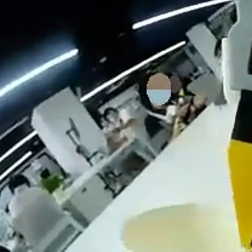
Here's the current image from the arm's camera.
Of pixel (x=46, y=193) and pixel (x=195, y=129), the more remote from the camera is pixel (x=46, y=193).
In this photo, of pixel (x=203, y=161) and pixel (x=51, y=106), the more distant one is pixel (x=51, y=106).
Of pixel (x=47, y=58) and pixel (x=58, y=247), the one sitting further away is pixel (x=47, y=58).
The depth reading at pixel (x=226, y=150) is 2.3 feet.
